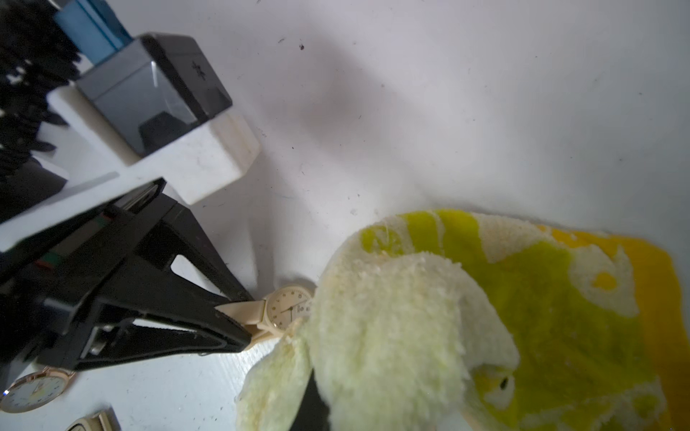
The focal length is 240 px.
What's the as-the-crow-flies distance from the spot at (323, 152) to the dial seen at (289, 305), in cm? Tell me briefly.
About 10.8 centimetres.
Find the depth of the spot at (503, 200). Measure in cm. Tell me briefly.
Around 15.7 centimetres.
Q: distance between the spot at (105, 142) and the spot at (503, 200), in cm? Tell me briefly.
Around 19.6 centimetres, point to point.
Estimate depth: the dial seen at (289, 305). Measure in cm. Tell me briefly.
15.0 centimetres, roughly.
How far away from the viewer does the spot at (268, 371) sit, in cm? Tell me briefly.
9.6 centimetres or so.
